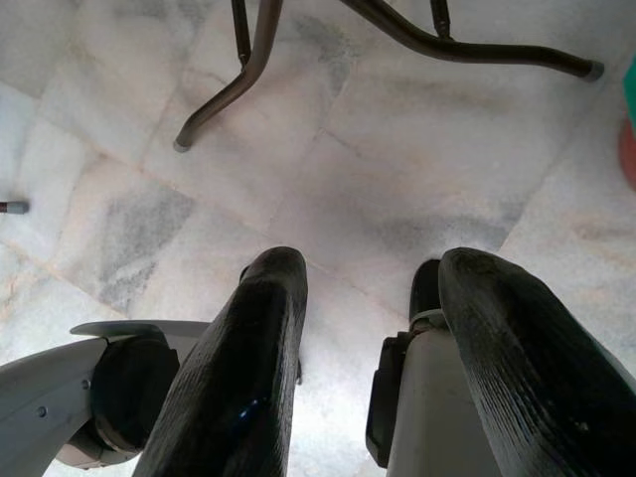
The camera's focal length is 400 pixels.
- distance camera to point (487,260): 0.08m
- point (526,205) depth from viewpoint: 0.57m
- true distance point (268,211) to point (526,205): 0.39m
- point (595,295)-point (169,214) closer to camera: point (595,295)
